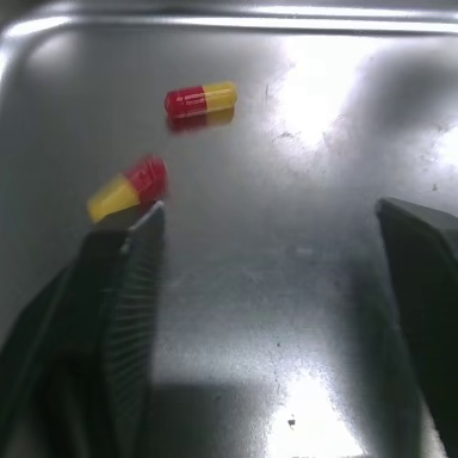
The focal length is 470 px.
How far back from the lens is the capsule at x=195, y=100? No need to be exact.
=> Depth: 12 cm.
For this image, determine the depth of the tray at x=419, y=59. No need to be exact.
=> The depth is 14 cm.
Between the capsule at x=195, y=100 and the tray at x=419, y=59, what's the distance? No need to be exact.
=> I get 7 cm.
